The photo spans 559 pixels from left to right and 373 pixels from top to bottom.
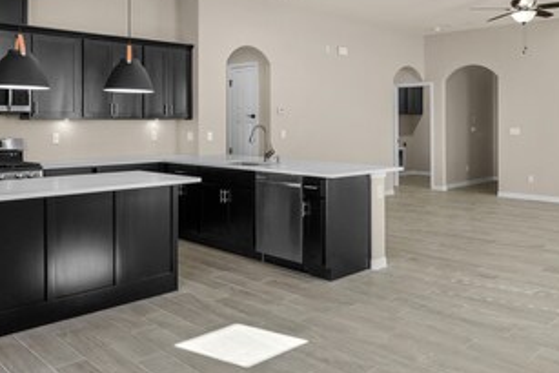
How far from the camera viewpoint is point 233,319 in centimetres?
390

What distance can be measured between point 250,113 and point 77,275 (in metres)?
4.56

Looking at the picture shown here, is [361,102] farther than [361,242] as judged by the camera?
Yes

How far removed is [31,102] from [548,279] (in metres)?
5.27

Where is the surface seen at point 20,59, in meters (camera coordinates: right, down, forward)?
(-1.77, -0.88, 3.73)

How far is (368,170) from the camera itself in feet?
16.7

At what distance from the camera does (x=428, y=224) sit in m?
7.18

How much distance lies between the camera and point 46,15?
238 inches

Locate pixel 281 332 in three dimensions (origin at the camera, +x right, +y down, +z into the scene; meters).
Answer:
(0.02, 0.93, 3.66)

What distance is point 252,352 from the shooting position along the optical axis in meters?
3.36

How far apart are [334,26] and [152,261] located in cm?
560

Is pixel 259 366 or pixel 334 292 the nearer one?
pixel 259 366

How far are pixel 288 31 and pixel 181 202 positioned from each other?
3157 millimetres

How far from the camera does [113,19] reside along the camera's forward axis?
659 cm

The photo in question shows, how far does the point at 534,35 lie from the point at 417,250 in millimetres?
5305

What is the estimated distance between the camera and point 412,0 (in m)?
7.46

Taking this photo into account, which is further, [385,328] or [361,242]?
[361,242]

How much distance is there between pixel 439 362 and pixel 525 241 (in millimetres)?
3579

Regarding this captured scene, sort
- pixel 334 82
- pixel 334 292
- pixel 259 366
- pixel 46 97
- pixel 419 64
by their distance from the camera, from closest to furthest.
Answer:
1. pixel 259 366
2. pixel 334 292
3. pixel 46 97
4. pixel 334 82
5. pixel 419 64

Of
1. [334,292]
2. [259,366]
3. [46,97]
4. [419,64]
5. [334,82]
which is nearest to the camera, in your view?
[259,366]

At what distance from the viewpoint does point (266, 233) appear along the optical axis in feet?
17.5

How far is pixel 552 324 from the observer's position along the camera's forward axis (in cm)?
374

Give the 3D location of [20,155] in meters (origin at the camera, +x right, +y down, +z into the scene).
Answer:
(-2.74, -0.35, 5.87)
